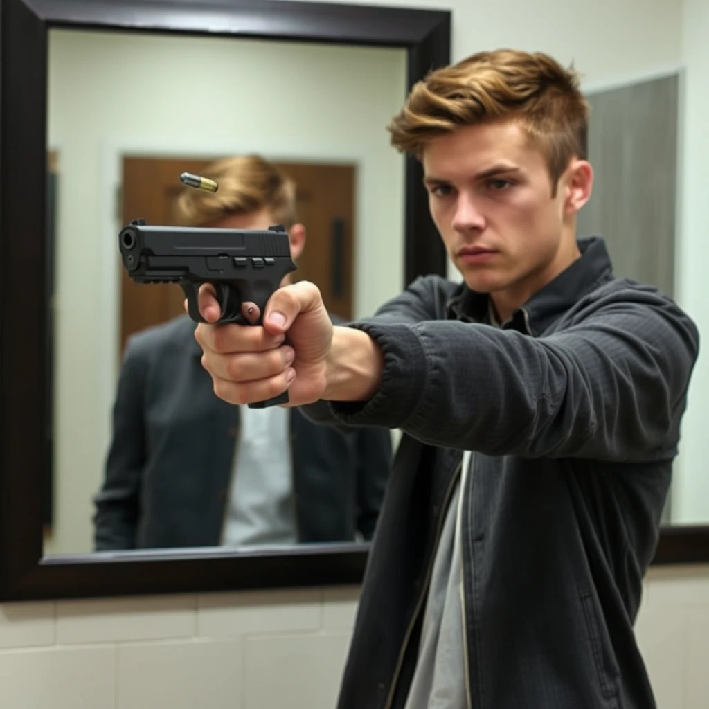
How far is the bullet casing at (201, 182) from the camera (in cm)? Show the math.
Endpoints: (179, 177), (218, 188)
Actual span ≈ 3.1 cm
Apparent span = √((218 − 179)² + (188 − 177)²) = 41 px
Focal length ≈ 890 px
Distance = focal length × actual span ÷ apparent span = 890 × 3.1 ÷ 41 = 67.3 cm
